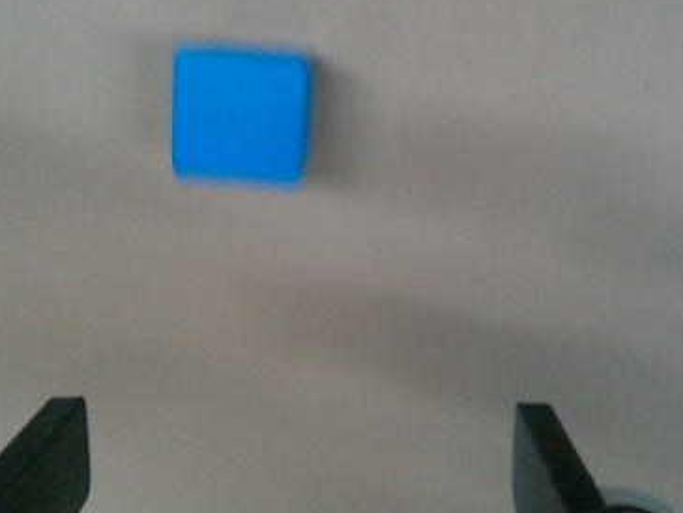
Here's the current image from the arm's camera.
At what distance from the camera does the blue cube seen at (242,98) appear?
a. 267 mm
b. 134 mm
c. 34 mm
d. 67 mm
a. 267 mm
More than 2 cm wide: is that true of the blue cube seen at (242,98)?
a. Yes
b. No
a. Yes
